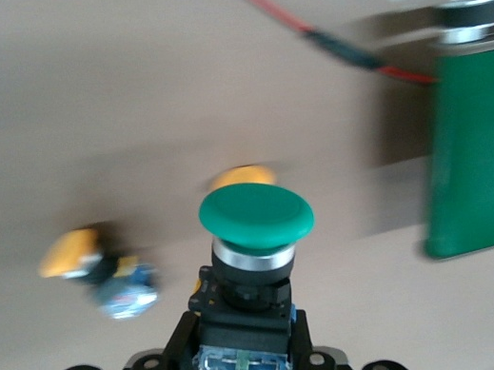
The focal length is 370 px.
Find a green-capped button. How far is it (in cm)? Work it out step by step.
Position in the image: (252, 216)
Edges: (199, 216), (313, 216)
Size in pixels = 313 - 199 = 114 px
True size ~ 4.2 cm
Depth = focal length * true size / size in pixels = 370 * 4.2 / 114 = 13.6 cm
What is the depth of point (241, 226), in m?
0.128
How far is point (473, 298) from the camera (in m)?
0.426
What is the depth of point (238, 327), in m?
0.137
